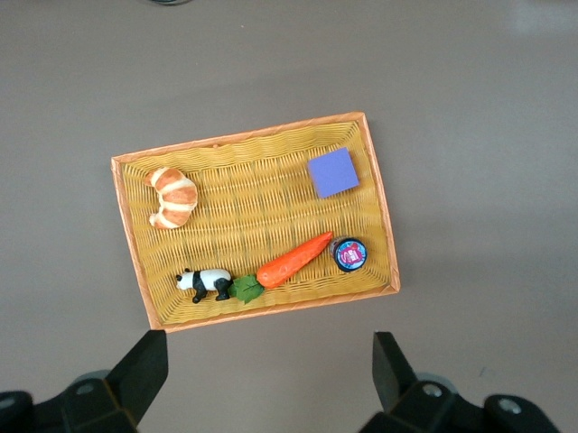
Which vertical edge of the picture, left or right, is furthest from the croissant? right
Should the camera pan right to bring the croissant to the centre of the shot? no
